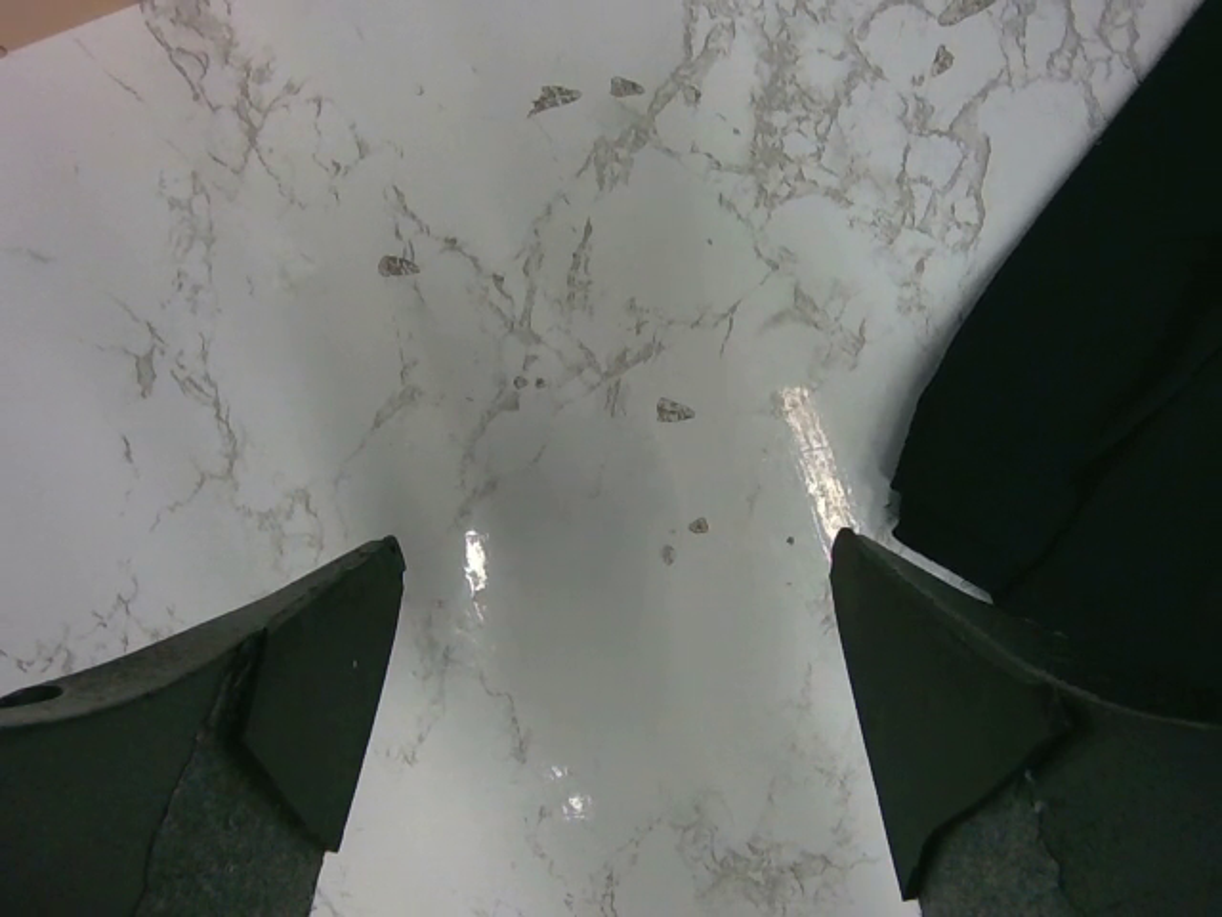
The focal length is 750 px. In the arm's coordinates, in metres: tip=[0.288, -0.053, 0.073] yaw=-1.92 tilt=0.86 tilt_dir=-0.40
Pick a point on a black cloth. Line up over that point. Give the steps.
Black cloth: pixel (1058, 476)
Going straight down, the gripper lands at: (602, 522)
Gap right in the picture ≈ 0.134 m
Gap up in the picture ≈ 0.012 m
Picture right, in the arm's axes = (cos(yaw), sin(yaw)) = (cos(-1.92), sin(-1.92)) = (-0.342, -0.940)
Picture up, in the arm's axes = (-sin(yaw), cos(yaw)) = (0.940, -0.342)
Move = gap right * picture right + gap up * picture up = 0.134 * (-0.342, -0.940) + 0.012 * (0.940, -0.342) = (-0.035, -0.130) m
Goal = tip + move = (0.288, -0.053) + (-0.035, -0.130) = (0.253, -0.183) m
Length of the move = sqrt((-0.035)^2 + (-0.130)^2) = 0.135 m
Lined up before moving (within 0.02 m)? 0.135 >= 0.02, so no
